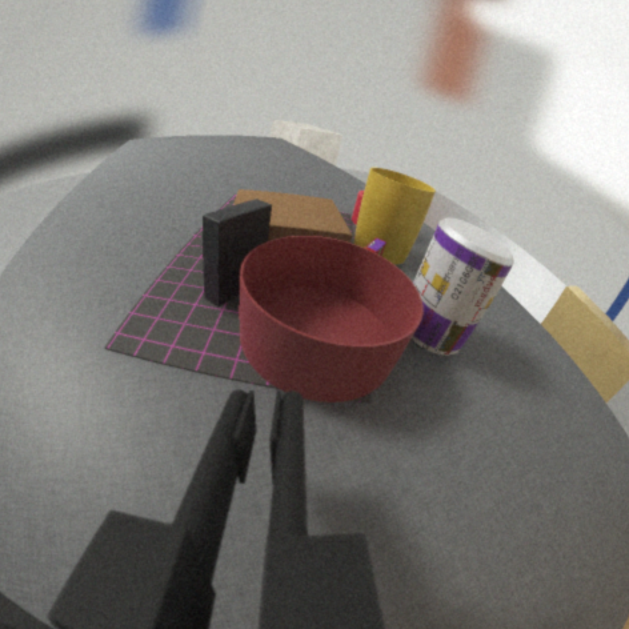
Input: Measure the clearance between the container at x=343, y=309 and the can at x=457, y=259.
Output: 0.7 inches.
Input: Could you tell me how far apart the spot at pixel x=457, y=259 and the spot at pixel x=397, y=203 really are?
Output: 5.6 inches.
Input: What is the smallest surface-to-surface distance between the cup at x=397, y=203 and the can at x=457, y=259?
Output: 3.2 inches.
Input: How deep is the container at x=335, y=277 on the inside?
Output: 2.2 inches.
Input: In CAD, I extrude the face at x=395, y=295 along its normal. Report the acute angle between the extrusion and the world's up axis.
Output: 89 degrees.
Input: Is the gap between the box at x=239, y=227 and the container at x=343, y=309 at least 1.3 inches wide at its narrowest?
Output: No.
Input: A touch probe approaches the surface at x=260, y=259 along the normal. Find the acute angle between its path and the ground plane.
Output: 1 degree.
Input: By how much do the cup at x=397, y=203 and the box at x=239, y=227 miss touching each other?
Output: 5.8 inches.
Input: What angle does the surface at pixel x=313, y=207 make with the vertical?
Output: 90 degrees.
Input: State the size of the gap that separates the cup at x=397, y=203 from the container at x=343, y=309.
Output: 4.0 inches.
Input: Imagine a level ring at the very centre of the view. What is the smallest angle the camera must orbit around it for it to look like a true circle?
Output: 51 degrees.
